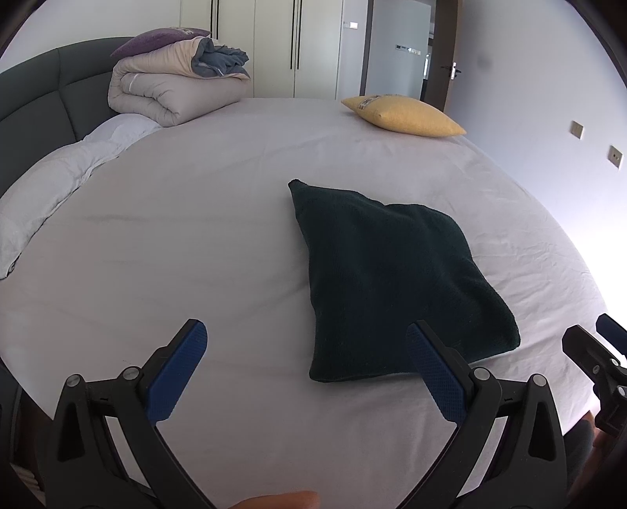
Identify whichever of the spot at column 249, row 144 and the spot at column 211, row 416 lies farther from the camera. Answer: It's the spot at column 249, row 144.
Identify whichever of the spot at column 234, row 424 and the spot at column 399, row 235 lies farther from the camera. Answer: It's the spot at column 399, row 235.
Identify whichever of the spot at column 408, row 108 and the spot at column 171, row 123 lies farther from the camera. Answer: It's the spot at column 171, row 123.
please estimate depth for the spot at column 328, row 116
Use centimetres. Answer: About 92.4cm.
